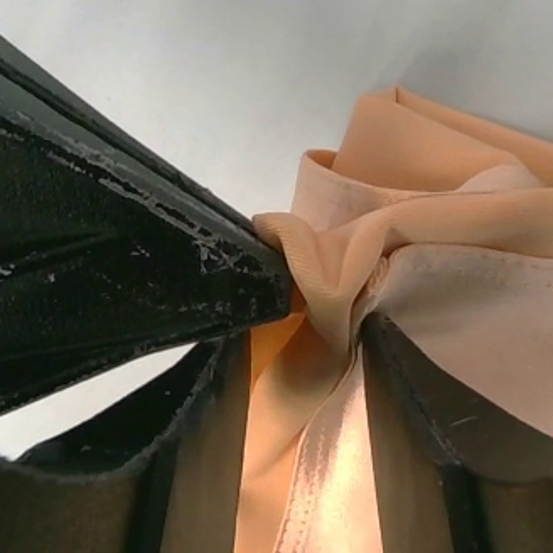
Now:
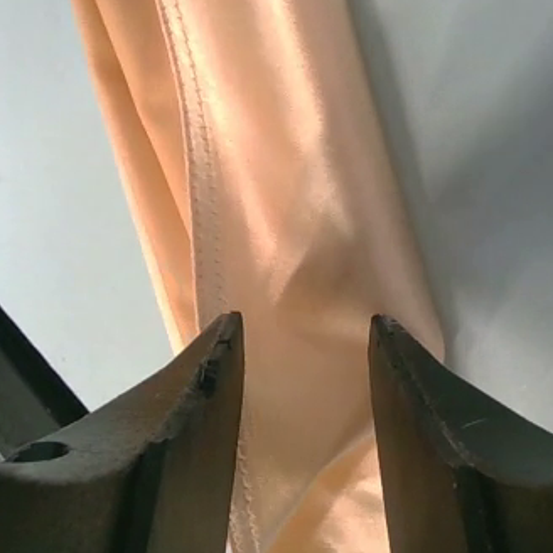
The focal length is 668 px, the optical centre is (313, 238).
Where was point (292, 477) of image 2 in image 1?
out of view
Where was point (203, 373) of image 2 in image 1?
on the gripper
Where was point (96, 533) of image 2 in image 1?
on the gripper
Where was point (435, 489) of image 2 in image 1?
on the gripper
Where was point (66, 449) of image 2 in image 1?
on the gripper
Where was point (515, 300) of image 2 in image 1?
out of view
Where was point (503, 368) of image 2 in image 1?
out of view
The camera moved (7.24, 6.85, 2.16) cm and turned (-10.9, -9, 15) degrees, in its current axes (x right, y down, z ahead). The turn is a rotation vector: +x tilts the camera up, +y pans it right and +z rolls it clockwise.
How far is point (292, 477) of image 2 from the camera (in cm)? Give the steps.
Same point in image 1: out of view, so can't triangulate
Depth ≈ 16.9 cm
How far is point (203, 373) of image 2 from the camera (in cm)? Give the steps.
Same point in image 1: it moves with the camera, so can't triangulate
Depth ≈ 10.6 cm
